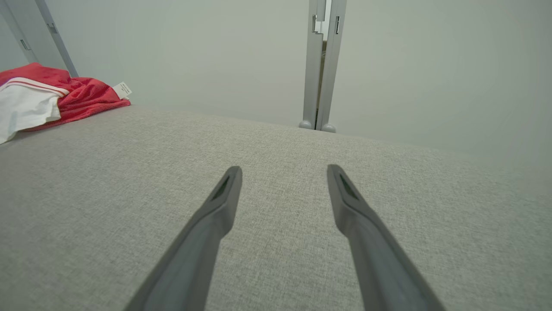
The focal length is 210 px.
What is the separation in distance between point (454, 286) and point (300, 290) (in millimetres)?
98

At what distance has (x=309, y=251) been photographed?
5.92 inches

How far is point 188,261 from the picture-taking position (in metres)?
0.06

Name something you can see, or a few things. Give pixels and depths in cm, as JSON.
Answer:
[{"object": "small white tag", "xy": [123, 89], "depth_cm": 42.3}, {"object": "garment", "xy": [82, 101], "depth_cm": 36.8}]

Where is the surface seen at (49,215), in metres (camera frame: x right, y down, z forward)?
(-0.205, 0.056, 0.181)

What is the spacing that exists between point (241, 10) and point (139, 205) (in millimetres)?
527

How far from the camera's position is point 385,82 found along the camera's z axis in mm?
503

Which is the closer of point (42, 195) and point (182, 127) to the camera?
point (42, 195)

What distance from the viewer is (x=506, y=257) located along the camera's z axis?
143mm

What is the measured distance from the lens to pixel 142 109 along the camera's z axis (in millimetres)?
405

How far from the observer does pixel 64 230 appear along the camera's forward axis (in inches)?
6.60

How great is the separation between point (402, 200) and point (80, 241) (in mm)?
270

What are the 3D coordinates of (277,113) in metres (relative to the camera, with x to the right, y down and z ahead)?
(0.004, -0.124, 0.649)

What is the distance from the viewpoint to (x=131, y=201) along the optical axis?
192 millimetres

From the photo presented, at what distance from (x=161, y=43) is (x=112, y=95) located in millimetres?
343

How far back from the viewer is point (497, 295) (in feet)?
0.40

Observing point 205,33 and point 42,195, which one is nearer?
point 42,195

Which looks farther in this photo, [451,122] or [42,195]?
[451,122]
